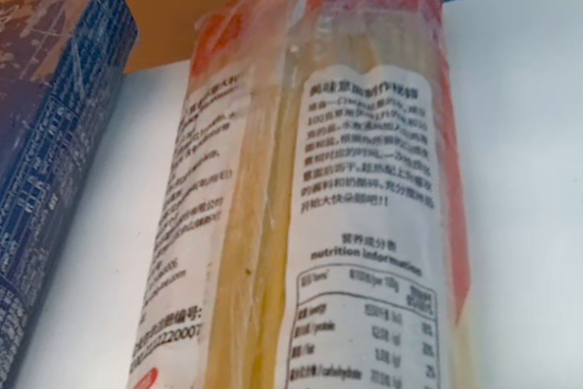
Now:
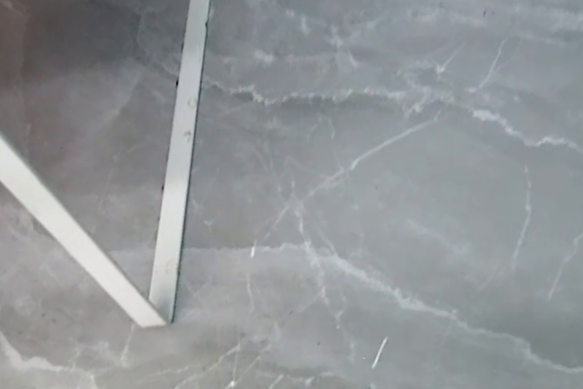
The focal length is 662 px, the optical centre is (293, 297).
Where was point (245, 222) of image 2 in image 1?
out of view
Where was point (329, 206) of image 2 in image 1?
out of view
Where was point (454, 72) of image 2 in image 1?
out of view
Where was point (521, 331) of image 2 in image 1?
out of view
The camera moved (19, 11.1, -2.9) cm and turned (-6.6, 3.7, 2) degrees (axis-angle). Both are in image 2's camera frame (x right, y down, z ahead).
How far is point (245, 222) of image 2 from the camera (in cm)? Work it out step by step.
Same point in image 1: out of view, so can't triangulate
Depth by eye ≈ 28.7 cm
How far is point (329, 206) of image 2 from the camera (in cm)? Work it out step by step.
Same point in image 1: out of view, so can't triangulate
Depth by eye ≈ 28.0 cm
